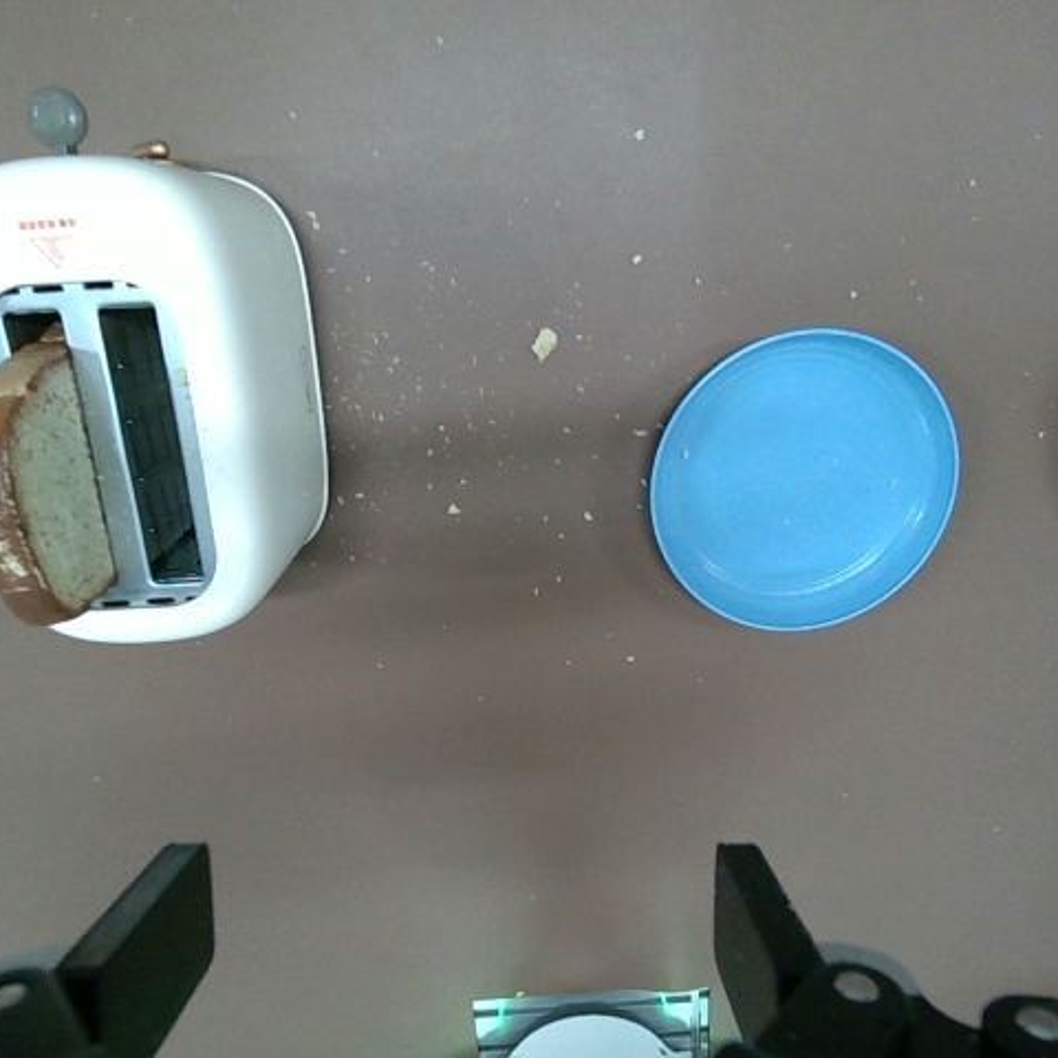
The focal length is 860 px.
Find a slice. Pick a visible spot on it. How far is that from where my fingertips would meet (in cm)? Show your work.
Where the fingertips would meet: at (467, 861), depth ≈ 16.4 cm
Slice: at (25, 474), depth ≈ 32.9 cm
Ahead = object depth - fingertip depth = 32.9 - 16.4 = 16.5 cm
Right of the fingertips ≈ -18.2 cm
Down from the fingertips ≈ -8.7 cm
Distance = √(ahead² + right² + down²) = √(16.5² + (-18.2)² + (-8.7)²) = 26.1 cm
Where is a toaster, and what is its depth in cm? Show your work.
Pixel: (164, 263)
Opposite edges: (98, 156), (175, 637)
Span in pixels = √((175 - 98)² + (637 - 156)²) = 487 px
Actual span ≈ 21.6 cm
Depth = focal length × actual span / span in pixels = 860 × 21.6 / 487 = 38.1 cm
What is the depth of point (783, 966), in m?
0.113
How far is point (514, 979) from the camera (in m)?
0.696
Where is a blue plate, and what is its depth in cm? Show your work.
Pixel: (805, 479)
Opposite edges: (653, 479), (957, 479)
Span in pixels = 957 - 653 = 304 px
Actual span ≈ 19.6 cm
Depth = focal length × actual span / span in pixels = 860 × 19.6 / 304 = 55.4 cm
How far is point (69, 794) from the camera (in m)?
0.628
